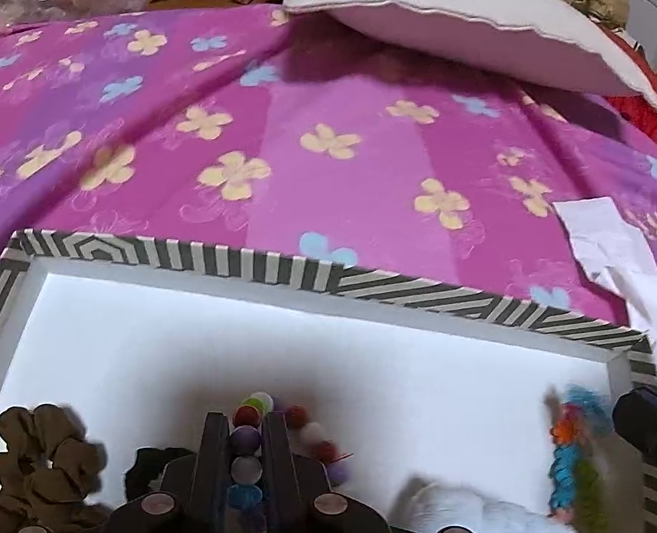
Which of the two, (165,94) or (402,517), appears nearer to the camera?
(402,517)

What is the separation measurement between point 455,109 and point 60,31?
0.458 metres

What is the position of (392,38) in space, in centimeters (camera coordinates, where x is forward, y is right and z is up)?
(31.8, 6.5, 20.0)

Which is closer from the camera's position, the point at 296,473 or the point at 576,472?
the point at 296,473

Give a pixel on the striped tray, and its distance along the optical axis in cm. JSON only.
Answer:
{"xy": [388, 285], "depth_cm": 16.7}

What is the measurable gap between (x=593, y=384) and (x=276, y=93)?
292 mm

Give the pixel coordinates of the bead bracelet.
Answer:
[248, 496]

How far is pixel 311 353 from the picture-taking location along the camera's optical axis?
0.174 meters

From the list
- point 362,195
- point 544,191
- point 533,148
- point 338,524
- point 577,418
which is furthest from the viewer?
point 533,148

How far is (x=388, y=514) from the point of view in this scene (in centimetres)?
13.9

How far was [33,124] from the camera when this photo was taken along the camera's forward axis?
0.819 feet

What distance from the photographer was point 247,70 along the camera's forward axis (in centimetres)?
31.5

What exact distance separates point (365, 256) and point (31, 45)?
1.531 ft

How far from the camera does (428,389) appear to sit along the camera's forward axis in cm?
17.4

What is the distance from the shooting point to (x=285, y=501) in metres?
0.074

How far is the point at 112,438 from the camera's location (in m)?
0.136

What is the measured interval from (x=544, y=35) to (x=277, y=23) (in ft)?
0.844

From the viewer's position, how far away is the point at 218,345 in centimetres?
16.9

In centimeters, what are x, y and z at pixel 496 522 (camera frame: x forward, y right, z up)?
(10.9, 6.0, -8.0)
